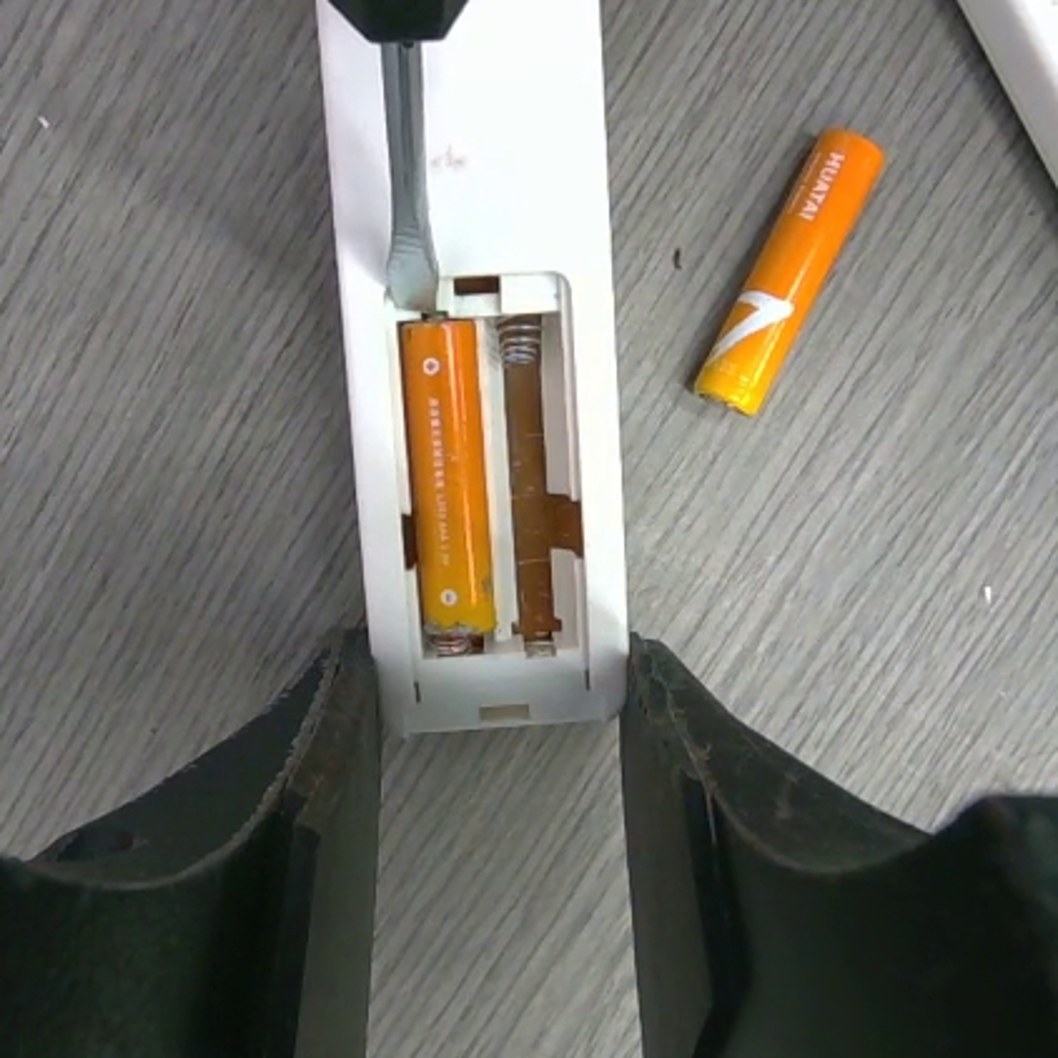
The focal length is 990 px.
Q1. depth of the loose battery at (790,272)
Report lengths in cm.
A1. The depth of the loose battery at (790,272) is 14.2 cm.

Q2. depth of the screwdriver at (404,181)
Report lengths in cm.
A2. The depth of the screwdriver at (404,181) is 10.9 cm.

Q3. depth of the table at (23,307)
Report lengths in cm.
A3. The depth of the table at (23,307) is 13.8 cm.

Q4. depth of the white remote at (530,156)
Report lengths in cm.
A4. The depth of the white remote at (530,156) is 12.3 cm.

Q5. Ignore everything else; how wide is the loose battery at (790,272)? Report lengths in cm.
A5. The breadth of the loose battery at (790,272) is about 1.0 cm.

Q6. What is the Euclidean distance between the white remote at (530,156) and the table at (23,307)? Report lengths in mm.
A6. The 3D distance between the white remote at (530,156) and the table at (23,307) comes to 74 mm.

